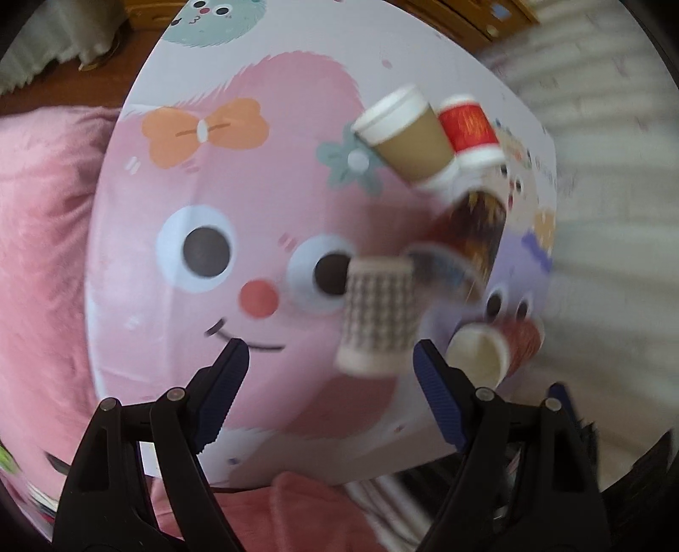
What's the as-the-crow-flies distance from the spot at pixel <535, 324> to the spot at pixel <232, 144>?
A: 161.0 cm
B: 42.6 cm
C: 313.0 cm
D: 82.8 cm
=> B: 42.6 cm
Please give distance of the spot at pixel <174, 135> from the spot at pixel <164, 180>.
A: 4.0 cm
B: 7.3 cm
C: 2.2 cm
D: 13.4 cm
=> A: 4.0 cm
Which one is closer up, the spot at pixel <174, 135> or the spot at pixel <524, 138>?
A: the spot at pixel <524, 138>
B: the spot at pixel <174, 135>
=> B: the spot at pixel <174, 135>
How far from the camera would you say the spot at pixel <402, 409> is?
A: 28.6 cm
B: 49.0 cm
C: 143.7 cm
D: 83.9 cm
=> A: 28.6 cm
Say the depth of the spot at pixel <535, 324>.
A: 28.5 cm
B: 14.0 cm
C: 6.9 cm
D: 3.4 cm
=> A: 28.5 cm
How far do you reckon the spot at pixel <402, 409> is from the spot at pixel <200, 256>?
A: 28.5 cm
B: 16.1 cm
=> A: 28.5 cm
